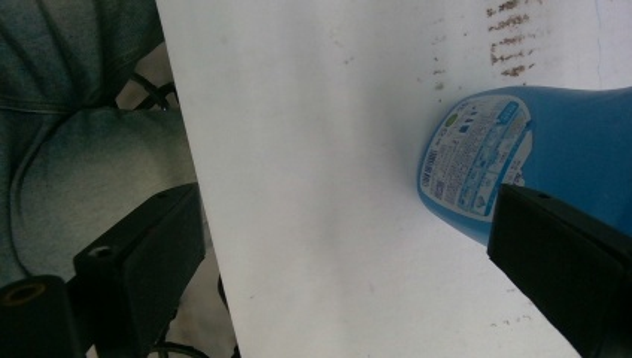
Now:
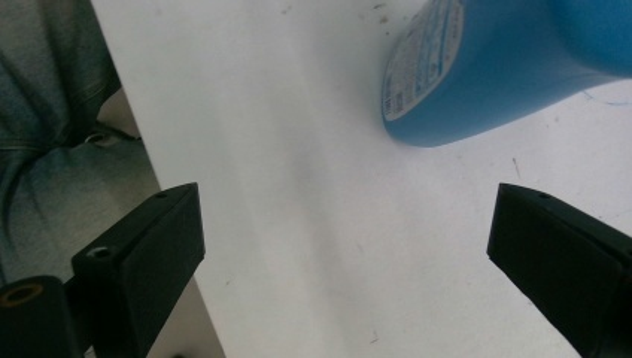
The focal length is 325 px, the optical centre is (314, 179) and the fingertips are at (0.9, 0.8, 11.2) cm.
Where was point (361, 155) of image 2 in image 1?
[390, 210]
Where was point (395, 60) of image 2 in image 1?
[443, 141]
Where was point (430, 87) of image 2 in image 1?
[474, 214]
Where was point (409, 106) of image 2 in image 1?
[448, 205]
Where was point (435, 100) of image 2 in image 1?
[477, 227]
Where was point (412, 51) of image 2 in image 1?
[463, 155]
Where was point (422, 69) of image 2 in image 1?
[470, 188]
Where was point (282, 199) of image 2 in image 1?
[309, 236]
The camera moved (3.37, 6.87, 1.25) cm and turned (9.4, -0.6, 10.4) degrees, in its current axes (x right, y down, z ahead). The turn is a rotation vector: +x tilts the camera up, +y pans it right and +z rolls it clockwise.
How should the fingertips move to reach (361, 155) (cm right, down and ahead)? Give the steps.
Match in image 1: (390, 210)
Lens distortion: small
Without the rotation = (390, 210) rotated by (-9.4, 0.6, -10.4) degrees = (405, 250)
Parallax in y = 250 - 155 = 95 px
Pixels from centre = 250 - 179 = 71 px
Depth = (focal length × move down - pixels from centre × move ahead) / parallax = (325 × 6.87 - 71 × 1.25) / 95 = (2232.75 - 88.75) / 95 = 2144 / 95 = 22.6 cm
Right of the camera = (x - centre x) × depth / focal length = (361 - 314) × 22.6 / 325 = 3.3 cm
Down from the camera = (y - centre y) × depth / focal length = (155 - 179) × 22.6 / 325 = -1.7 cm
From the fingertips = (right, down, depth) - fingertips = (3.3, -1.7, 22.6) - (0.9, 0.8, 11.2) = (2.4, -2.5, 11.4) cm
If I closed now, would that point be between the fingertips? no
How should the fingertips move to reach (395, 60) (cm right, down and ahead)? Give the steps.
Match in image 1: (443, 141)
Lens distortion: small
Without the rotation = (443, 141) rotated by (-9.4, 0.6, -10.4) degrees = (441, 171)
Parallax in y = 171 - 60 = 111 px
Pixels from centre = 171 - 179 = -8 px
Depth = (focal length × move down - pixels from centre × move ahead) / parallax = (325 × 6.87 - (-8) × 1.25) / 111 = (2232.75 - (-10)) / 111 = 2242.75 / 111 = 20.2 cm
Right of the camera = (x - centre x) × depth / focal length = (395 - 314) × 20.2 / 325 = 5.0 cm
Down from the camera = (y - centre y) × depth / focal length = (60 - 179) × 20.2 / 325 = -7.4 cm
From the fingertips = (right, down, depth) - fingertips = (5.0, -7.4, 20.2) - (0.9, 0.8, 11.2) = (4.1, -8.2, 9.0) cm
If I closed now, would that point be between the fingertips? no
